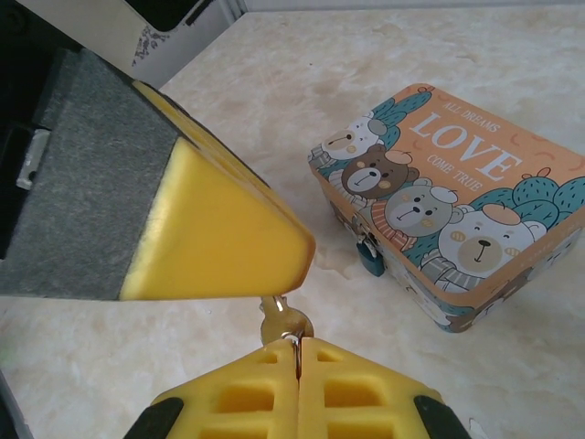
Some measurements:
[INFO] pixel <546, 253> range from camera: 23 centimetres.
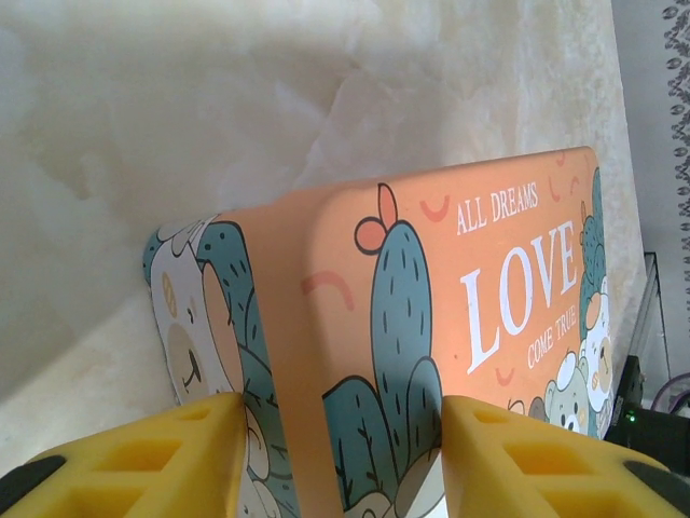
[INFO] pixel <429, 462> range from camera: 9 centimetres.
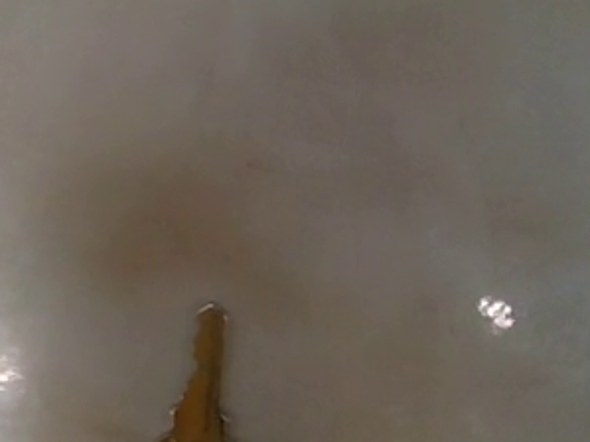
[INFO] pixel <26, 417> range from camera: 9 centimetres.
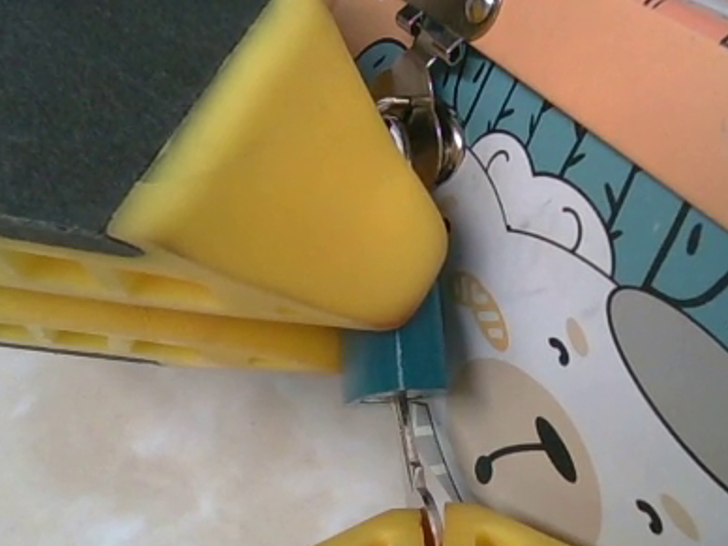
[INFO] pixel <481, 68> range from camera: 9 centimetres.
